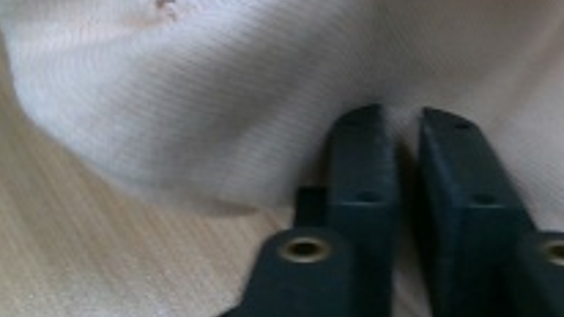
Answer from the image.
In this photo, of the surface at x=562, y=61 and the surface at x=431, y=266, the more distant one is the surface at x=562, y=61.
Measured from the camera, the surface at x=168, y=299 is 115 mm away.
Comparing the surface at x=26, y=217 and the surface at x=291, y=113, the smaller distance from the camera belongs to the surface at x=291, y=113.
